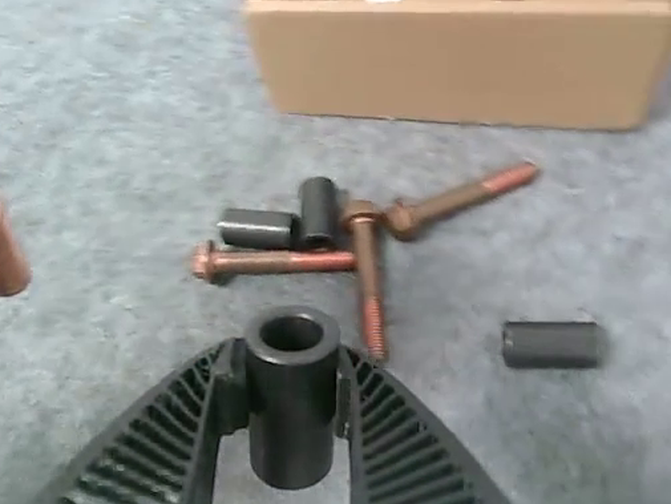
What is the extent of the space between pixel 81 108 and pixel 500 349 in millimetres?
279

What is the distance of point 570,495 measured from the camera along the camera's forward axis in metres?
0.214

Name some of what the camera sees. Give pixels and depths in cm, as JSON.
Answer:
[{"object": "lone sleeve", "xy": [549, 343], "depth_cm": 22.8}]

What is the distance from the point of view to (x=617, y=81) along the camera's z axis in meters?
0.265

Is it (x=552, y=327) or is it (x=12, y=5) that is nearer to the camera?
(x=552, y=327)

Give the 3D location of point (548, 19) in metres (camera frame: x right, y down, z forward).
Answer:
(0.086, -0.094, 0.246)

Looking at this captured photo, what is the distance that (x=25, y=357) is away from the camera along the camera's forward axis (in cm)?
27.4

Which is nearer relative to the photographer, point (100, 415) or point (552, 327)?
point (552, 327)

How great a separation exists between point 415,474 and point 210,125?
282mm

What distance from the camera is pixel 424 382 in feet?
0.796

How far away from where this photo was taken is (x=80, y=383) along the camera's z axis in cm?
26.3

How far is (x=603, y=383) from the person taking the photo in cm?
23.3

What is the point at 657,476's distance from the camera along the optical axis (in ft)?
0.699

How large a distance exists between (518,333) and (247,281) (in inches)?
4.84

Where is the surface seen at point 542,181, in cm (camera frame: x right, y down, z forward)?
(9.8, -3.3, 28.7)

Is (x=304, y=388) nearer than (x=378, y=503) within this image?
No

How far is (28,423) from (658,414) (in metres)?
0.254

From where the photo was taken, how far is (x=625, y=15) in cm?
23.8
